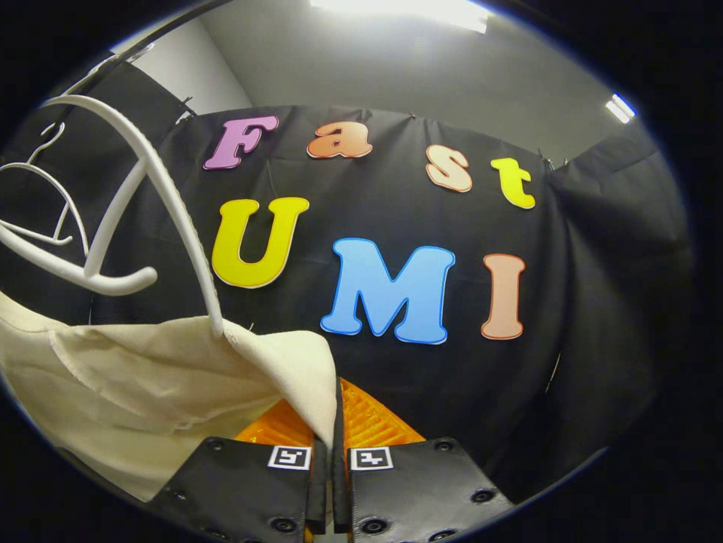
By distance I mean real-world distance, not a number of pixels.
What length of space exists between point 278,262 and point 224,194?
1.169 feet

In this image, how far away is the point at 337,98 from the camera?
1.616 metres

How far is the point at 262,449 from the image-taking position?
57mm

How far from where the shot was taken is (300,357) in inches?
4.69

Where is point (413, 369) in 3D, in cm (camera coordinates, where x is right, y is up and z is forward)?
(14.9, -30.0, 59.4)

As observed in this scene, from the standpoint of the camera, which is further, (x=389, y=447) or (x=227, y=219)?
(x=227, y=219)

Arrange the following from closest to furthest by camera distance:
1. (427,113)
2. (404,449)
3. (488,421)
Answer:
(404,449) < (488,421) < (427,113)

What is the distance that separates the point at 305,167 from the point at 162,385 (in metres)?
0.787

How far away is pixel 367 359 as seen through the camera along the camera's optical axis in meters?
0.595

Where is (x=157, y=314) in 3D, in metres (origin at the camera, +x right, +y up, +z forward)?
(-0.645, -0.156, 0.548)

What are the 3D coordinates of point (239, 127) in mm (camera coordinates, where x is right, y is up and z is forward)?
(-503, 720, 767)

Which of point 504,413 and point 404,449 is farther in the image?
point 504,413

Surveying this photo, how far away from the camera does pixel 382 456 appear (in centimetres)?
5.8

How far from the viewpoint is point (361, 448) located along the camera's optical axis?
6.4 centimetres

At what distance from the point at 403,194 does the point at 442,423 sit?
2.674 feet

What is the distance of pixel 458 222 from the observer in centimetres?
69.5

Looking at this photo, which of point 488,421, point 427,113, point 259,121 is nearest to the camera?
point 488,421

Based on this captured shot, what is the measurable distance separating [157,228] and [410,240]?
2.791 feet

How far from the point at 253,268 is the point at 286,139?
1.905ft

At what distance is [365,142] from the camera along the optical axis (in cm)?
76.1

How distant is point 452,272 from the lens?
0.656 m

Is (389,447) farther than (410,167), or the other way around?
(410,167)

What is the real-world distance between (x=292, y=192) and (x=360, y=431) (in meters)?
0.742
